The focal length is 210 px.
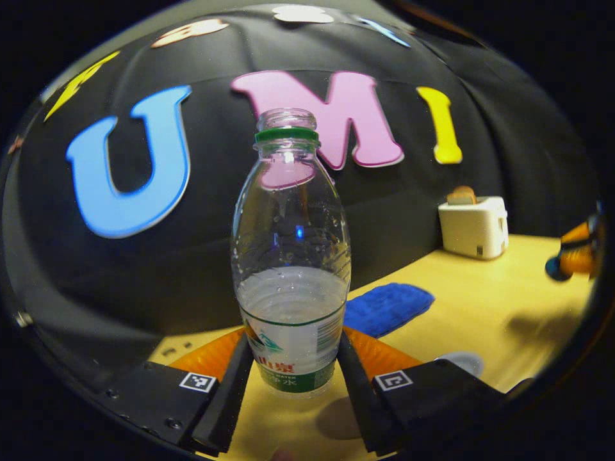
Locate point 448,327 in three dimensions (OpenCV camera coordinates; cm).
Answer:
(23.9, 17.8, 24.4)

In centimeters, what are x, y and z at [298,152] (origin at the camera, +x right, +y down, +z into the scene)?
(-0.3, -3.9, 8.5)

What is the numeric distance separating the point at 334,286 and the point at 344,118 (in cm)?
46.6

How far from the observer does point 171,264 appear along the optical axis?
367mm

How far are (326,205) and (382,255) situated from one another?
1.533 feet

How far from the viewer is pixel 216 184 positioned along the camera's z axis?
1.185 feet

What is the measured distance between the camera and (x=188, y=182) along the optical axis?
13.44 inches

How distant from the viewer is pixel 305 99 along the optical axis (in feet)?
1.249

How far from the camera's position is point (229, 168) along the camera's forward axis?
1.187 ft

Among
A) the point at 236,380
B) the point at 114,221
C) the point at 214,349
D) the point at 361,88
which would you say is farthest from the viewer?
the point at 361,88

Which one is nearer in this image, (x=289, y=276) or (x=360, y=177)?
(x=289, y=276)

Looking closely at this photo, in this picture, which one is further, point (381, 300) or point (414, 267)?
point (414, 267)

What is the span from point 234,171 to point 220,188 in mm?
48

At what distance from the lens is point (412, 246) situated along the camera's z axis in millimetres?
516

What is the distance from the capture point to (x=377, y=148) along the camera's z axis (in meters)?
0.440

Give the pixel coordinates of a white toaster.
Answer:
(475, 226)

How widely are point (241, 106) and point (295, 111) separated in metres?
0.378

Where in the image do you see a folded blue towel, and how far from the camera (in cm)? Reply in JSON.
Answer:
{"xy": [388, 307], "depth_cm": 33.8}

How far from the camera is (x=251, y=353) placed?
105 mm
